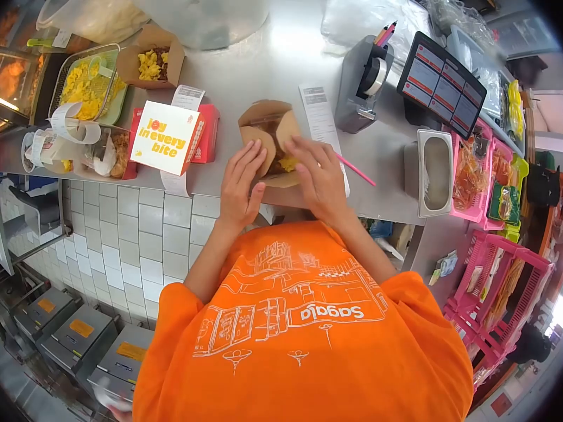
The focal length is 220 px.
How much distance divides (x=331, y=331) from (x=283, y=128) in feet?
0.99

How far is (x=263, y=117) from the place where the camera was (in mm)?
347

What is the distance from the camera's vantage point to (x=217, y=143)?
41.2 cm

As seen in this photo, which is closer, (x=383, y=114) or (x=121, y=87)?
(x=121, y=87)

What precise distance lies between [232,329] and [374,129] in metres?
0.52

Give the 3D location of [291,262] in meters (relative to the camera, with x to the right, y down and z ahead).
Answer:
(0.015, 0.075, 0.309)

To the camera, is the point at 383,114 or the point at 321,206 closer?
the point at 321,206

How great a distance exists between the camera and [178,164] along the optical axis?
0.31m

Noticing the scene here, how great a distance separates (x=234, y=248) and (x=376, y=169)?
1.309ft

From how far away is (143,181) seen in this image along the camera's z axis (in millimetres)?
408

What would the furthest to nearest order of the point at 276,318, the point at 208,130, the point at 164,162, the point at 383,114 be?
the point at 383,114 → the point at 208,130 → the point at 164,162 → the point at 276,318

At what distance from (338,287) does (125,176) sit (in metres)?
0.48

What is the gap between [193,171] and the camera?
0.42 meters

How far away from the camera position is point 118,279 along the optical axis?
1.25m

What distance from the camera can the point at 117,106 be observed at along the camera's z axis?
1.112ft

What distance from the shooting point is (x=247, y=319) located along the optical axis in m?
0.22

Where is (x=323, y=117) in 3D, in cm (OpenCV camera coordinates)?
(9.0, -19.3, 41.4)

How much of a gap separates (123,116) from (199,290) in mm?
413

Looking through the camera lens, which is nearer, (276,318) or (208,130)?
(276,318)

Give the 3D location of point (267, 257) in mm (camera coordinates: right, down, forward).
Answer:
(-23, 76, 344)

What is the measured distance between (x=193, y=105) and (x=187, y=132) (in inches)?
2.99

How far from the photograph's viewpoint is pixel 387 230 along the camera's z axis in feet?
3.76

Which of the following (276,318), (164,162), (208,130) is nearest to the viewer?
(276,318)
